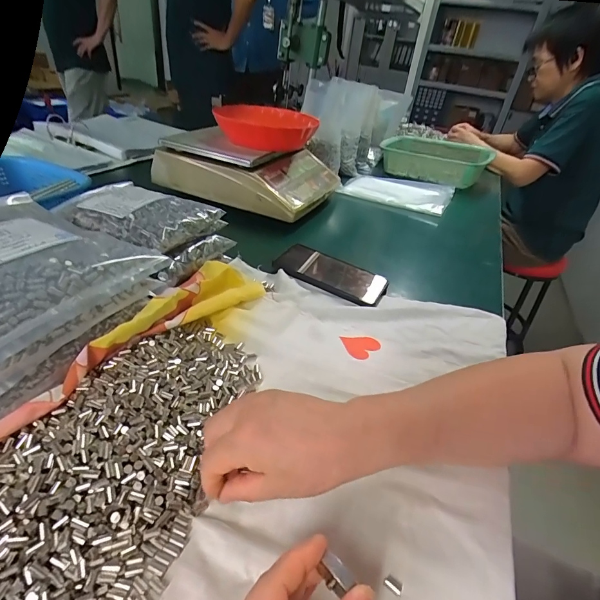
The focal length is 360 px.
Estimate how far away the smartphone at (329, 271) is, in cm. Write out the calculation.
Edge pixels: (280, 255), (383, 296)
Actual size parallel to the image plane ≈ 16.4 cm
Size in the image = √((383 - 280)² + (296 - 255)²) = 111 px
Distance from the camera = focal length × actual size / size in the image = 360 × 16.4 / 111 = 53.2 cm
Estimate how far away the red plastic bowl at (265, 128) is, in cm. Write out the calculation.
Edge pixels: (213, 116), (319, 125)
Actual size parallel to the image plane ≈ 22.0 cm
Size in the image = √((319 - 213)² + (125 - 116)²) = 106 px
Distance from the camera = focal length × actual size / size in the image = 360 × 22.0 / 106 = 74.7 cm
